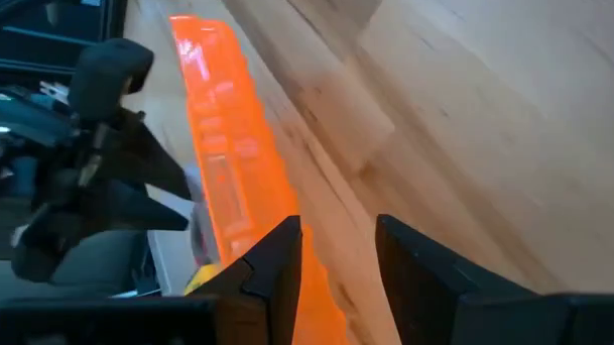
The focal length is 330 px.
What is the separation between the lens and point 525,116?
0.117m

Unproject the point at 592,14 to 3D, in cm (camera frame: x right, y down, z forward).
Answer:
(9.1, -5.0, 10.2)

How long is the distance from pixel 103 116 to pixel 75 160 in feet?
0.110

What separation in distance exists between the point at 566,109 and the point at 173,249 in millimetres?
409

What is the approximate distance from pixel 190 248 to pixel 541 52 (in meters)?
0.354

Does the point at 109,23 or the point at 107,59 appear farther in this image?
the point at 109,23

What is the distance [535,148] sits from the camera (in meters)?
0.115

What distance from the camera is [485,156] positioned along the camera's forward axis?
128 millimetres

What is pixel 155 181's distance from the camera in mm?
222

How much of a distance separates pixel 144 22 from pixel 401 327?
51.3 centimetres

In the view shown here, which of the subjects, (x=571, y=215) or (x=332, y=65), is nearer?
(x=571, y=215)

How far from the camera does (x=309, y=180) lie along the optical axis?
20.8cm

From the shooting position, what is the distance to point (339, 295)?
194 millimetres

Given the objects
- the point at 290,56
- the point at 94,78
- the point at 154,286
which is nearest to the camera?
the point at 94,78

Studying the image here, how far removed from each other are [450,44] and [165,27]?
36.6cm

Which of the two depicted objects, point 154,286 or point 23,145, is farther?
point 154,286

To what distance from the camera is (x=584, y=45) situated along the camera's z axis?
0.104m

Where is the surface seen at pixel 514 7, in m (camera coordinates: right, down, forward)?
(0.076, -0.061, 0.118)

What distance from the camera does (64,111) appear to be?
19.5cm

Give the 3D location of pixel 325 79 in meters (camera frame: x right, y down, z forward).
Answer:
(0.011, -0.055, 0.193)

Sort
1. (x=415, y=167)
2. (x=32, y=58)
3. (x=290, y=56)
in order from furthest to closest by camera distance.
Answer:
(x=32, y=58) → (x=290, y=56) → (x=415, y=167)

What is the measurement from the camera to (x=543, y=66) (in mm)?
112

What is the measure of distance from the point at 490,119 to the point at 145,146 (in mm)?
214
